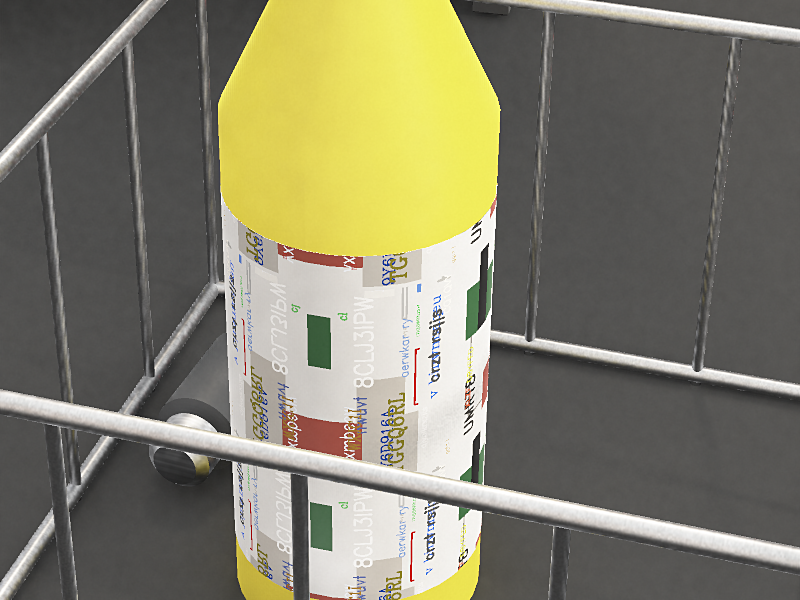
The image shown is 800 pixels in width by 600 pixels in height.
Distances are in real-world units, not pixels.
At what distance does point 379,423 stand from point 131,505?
10.9 centimetres

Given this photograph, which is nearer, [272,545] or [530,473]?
[272,545]

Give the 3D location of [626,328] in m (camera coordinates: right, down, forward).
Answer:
(0.068, 0.009, 0.603)

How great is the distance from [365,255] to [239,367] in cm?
5.2

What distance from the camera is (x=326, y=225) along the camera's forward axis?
16.56 inches

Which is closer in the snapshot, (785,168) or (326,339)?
(326,339)

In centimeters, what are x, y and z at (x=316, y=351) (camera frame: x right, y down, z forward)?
(-1.8, 1.1, 43.9)

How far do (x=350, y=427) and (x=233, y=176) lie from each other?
0.207 feet

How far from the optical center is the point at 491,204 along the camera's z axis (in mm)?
442

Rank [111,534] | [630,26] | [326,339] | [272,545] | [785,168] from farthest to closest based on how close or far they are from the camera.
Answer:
[630,26] > [785,168] > [111,534] > [272,545] > [326,339]

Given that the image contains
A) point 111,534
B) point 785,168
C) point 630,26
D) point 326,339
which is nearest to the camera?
point 326,339

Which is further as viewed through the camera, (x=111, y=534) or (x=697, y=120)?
(x=697, y=120)

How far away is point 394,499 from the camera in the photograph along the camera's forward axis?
0.463 meters

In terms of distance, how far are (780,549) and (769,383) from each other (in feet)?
0.757

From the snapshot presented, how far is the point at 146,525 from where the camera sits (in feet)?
1.722

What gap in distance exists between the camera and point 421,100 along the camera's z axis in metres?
0.415

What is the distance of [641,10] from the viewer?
52.1 cm

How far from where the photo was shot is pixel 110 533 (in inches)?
20.55

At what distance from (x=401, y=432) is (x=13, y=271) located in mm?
214

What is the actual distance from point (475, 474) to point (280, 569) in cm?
5.2

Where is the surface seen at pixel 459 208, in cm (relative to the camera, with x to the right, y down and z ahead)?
(1.3, -2.0, 42.8)

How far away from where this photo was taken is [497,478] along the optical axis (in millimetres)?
543

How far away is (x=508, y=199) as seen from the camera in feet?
2.179
